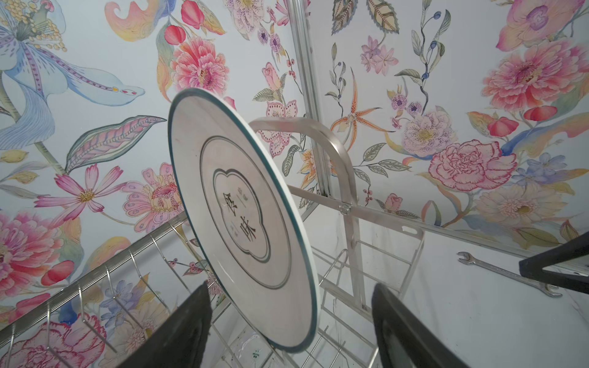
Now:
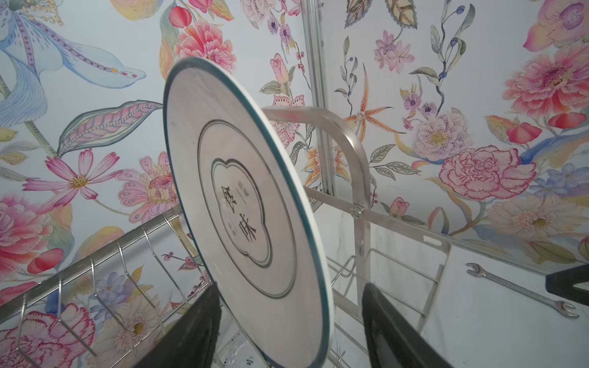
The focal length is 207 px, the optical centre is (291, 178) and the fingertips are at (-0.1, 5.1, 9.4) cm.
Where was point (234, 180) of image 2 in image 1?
[234, 187]
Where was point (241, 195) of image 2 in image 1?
[241, 200]
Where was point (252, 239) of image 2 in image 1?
[253, 238]
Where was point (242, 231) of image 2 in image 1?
[243, 231]
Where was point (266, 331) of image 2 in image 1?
[267, 319]
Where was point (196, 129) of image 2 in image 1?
[198, 144]
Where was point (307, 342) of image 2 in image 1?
[300, 322]
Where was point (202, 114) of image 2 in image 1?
[203, 131]
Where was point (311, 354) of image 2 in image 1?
[304, 331]
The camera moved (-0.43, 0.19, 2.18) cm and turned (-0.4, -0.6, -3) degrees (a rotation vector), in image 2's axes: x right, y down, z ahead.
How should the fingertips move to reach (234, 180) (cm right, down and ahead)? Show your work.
Same point in image 1: (234, 187)
Lens distortion: small
Without the rotation = (234, 187) rotated by (0.4, 0.6, 3) degrees = (236, 183)
Parallax in y = 183 − 180 = 3 px, too small to triangulate
Depth ≈ 15.0 cm
Right of the camera = (x − centre x) × depth ÷ focal length = (234 − 291) × 15.0 ÷ 207 = -4.1 cm
Down from the camera = (y − centre y) × depth ÷ focal length = (180 − 178) × 15.0 ÷ 207 = 0.1 cm
Offset = (right, down, depth) − fingertips = (-4.1, 0.1, 15.0) − (-0.1, 5.1, 9.4) = (-4.0, -5.0, 5.6) cm
Between the fingers? no
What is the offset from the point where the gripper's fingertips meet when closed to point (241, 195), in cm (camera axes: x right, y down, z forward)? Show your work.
Same point in image 1: (241, 200)
Lens distortion: small
Without the rotation = (241, 200) rotated by (0.4, 0.6, 3) degrees = (242, 196)
Parallax in x = 242 − 241 = 1 px, too small to triangulate
Depth ≈ 14.8 cm
Right of the camera = (x − centre x) × depth ÷ focal length = (241 − 291) × 14.8 ÷ 207 = -3.6 cm
Down from the camera = (y − centre y) × depth ÷ focal length = (195 − 178) × 14.8 ÷ 207 = 1.2 cm
Offset = (right, down, depth) − fingertips = (-3.6, 1.2, 14.8) − (-0.1, 5.1, 9.4) = (-3.5, -3.9, 5.4) cm
Between the fingers? no
